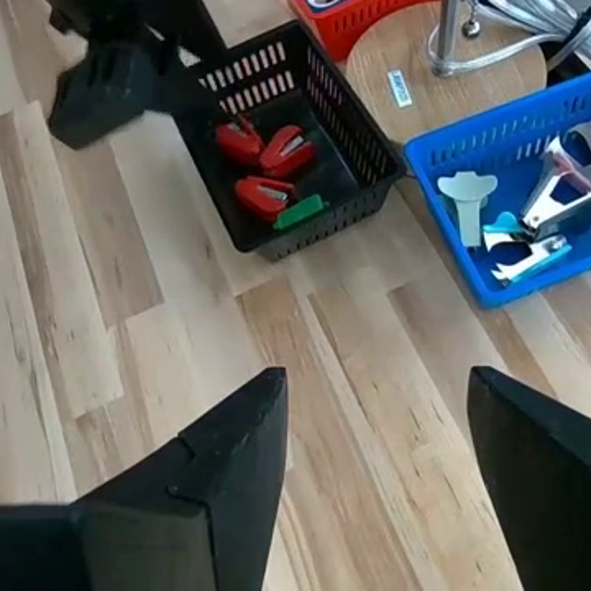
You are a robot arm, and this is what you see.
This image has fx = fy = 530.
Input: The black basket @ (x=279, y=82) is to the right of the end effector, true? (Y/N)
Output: N
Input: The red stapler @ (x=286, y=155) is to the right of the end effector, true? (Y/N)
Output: N
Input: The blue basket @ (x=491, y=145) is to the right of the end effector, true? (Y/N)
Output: Y
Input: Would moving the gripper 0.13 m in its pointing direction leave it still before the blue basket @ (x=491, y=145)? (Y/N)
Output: Y
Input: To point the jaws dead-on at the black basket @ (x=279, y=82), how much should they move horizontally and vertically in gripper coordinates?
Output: Left by 5.2 cm and up by 6.5 cm
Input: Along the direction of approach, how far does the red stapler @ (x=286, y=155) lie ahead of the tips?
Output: Approx. 29.1 cm
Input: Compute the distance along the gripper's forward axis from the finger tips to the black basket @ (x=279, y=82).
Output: Approx. 33.1 cm
